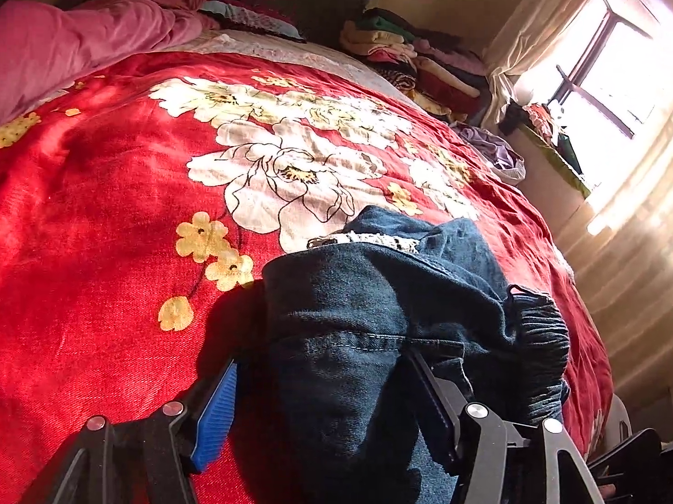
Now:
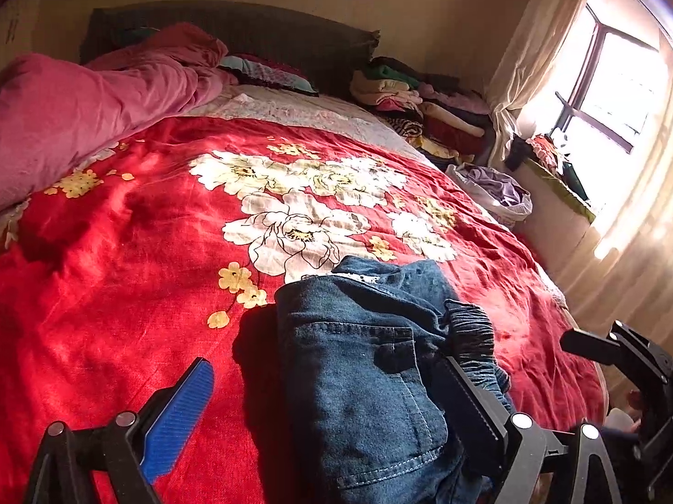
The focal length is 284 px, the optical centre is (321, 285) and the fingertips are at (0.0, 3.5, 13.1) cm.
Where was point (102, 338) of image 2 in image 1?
[9, 352]
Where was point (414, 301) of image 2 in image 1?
[474, 284]
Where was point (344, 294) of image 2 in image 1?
[381, 275]
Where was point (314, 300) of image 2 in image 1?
[333, 289]
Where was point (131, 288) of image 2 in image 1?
[49, 263]
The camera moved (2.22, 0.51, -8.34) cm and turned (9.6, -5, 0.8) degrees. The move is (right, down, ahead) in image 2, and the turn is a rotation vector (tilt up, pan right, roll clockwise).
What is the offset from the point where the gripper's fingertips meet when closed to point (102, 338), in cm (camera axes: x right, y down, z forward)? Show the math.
In image 1: (9, 352)
Lens distortion: too large to triangulate
Depth ~ 14.8 cm
Right of the camera ~ -14.9 cm
Down from the camera ~ 3.6 cm
Offset = (right, down, depth) - fingertips = (-14.9, 3.6, 14.8) - (0.0, 3.5, 13.1) = (-14.9, 0.1, 1.7) cm
Between the fingers? no
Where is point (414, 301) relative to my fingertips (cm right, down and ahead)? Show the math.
In image 1: (474, 284)
Lens distortion: too large to triangulate
Depth ~ 21.3 cm
Right of the camera ~ 7.2 cm
Down from the camera ~ 1.2 cm
Offset = (right, down, depth) - fingertips = (7.2, 1.2, 21.3) - (0.0, 3.5, 13.1) = (7.2, -2.3, 8.2) cm
Between the fingers? no
